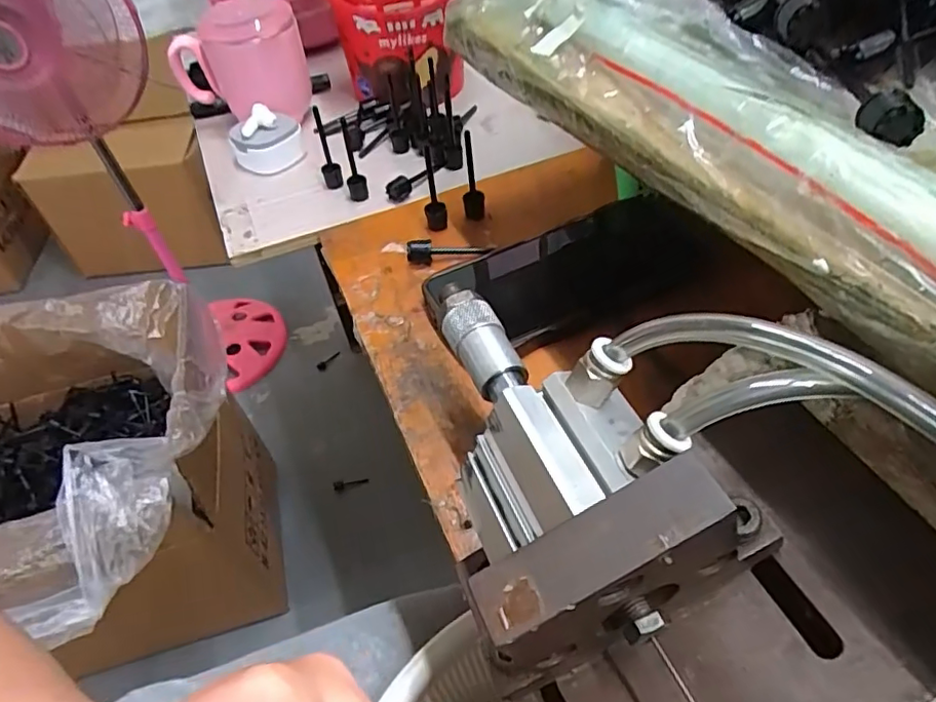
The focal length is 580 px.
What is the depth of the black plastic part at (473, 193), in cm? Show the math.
Edges: (469, 130), (469, 220)
Physical size ≈ 6.1 cm
Apparent size = 220 − 130 = 90 px
Depth = focal length × physical size ÷ apparent size = 580 × 6.1 ÷ 90 = 39.3 cm
